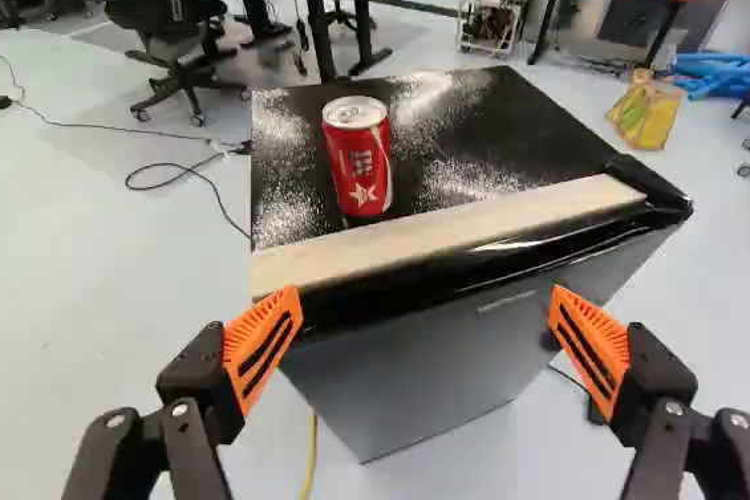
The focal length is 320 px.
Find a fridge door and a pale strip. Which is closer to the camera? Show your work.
Fridge door: pixel (425, 360), depth ≈ 39.6 cm
Pale strip: pixel (451, 235), depth ≈ 31.6 cm
Compare the depths: 31.6 < 39.6
Closer: pale strip
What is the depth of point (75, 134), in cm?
173.5
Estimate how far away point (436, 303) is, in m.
0.30
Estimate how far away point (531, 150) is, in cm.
42.6
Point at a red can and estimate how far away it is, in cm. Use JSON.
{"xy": [359, 157], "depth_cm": 28.2}
